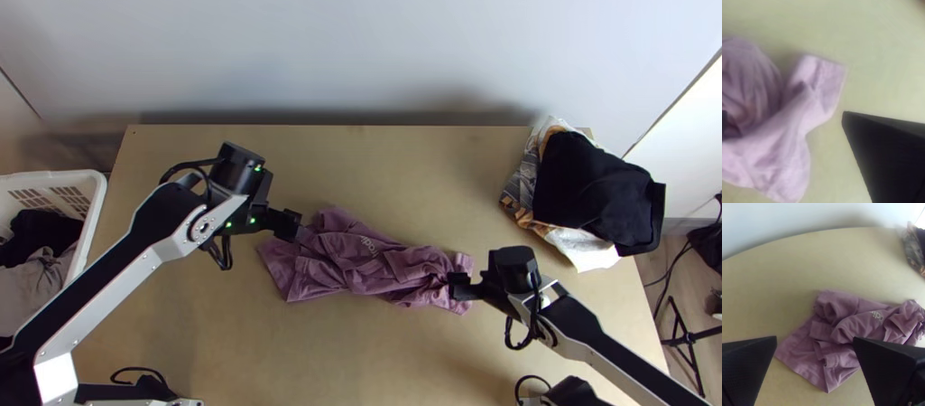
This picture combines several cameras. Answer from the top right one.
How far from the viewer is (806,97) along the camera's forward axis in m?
0.13

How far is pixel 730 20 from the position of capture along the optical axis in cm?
20.4

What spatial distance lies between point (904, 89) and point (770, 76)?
0.389 feet

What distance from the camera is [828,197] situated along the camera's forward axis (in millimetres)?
146

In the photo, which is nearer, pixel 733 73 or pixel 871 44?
pixel 733 73

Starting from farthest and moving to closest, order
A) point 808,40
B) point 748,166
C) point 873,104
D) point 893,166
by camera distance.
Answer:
point 808,40, point 873,104, point 748,166, point 893,166

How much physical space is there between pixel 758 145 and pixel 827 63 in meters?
0.10

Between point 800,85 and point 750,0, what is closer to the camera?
point 800,85

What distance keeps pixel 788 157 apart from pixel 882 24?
0.518 ft

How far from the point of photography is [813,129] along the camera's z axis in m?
0.16

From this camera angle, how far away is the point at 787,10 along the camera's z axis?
0.653 feet

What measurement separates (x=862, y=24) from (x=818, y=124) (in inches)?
4.44

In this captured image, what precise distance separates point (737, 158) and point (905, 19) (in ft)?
0.68

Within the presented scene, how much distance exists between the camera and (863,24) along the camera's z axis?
7.29 inches

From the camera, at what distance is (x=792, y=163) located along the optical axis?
0.12 m

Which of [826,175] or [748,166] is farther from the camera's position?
[826,175]

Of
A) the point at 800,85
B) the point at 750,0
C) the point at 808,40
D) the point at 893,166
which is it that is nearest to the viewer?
the point at 893,166

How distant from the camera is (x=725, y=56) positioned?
0.391 feet

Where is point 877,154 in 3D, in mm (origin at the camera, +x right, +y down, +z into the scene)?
(25, 24, 81)

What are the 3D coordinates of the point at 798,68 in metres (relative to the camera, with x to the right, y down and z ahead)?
(-0.020, -0.027, 0.154)

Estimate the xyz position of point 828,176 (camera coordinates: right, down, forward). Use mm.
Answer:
(6, 63, 151)

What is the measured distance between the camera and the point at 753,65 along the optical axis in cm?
12.4
